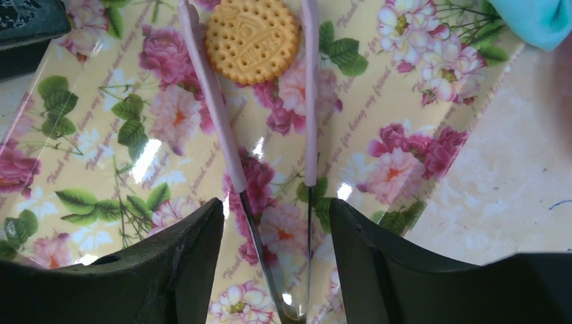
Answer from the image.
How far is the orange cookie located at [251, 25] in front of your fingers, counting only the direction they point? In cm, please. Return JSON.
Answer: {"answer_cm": 6.9}
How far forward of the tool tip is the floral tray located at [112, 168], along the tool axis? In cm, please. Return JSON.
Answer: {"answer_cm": 2.6}
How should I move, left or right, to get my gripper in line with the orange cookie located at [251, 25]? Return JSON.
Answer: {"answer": "left"}
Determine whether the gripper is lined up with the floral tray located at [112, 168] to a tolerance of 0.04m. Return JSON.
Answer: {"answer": false}
